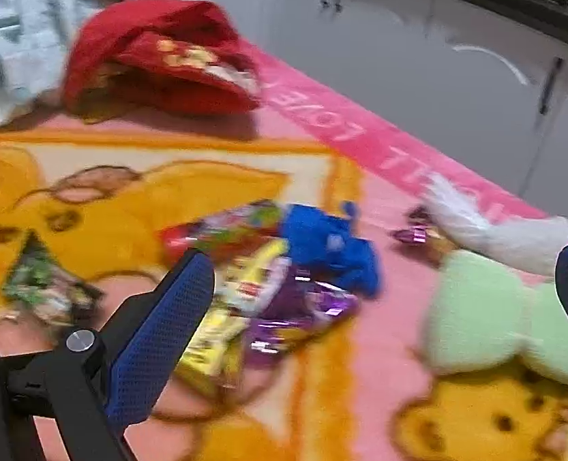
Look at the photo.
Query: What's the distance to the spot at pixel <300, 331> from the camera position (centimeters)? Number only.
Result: 24.3
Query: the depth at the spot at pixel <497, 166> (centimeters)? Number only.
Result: 87.0
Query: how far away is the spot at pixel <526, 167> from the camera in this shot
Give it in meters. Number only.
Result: 0.804
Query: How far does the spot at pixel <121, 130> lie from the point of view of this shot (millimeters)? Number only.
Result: 410
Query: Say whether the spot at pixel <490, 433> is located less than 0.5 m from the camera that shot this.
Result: Yep
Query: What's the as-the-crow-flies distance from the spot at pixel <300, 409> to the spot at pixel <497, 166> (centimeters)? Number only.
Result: 84.4
